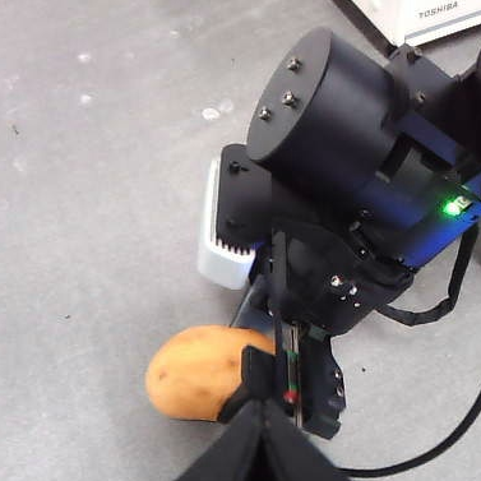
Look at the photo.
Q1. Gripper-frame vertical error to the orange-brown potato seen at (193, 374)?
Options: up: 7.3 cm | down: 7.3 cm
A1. down: 7.3 cm

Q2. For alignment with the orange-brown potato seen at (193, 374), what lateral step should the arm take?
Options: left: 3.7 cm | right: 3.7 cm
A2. left: 3.7 cm

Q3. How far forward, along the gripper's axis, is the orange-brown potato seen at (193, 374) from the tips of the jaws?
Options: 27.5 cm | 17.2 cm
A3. 17.2 cm

